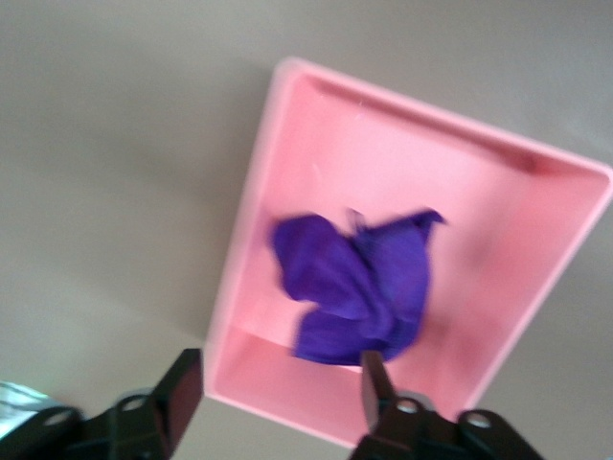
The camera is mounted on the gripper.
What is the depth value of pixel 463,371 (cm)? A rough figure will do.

It's roughly 37 cm from the lens.

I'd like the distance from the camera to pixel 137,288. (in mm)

469 mm or so.

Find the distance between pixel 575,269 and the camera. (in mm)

Roughly 374 mm from the viewpoint.

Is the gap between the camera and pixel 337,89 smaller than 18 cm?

No

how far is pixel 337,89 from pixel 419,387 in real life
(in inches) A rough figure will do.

Estimated: 14 in.

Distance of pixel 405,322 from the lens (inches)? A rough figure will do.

Depth: 15 in.

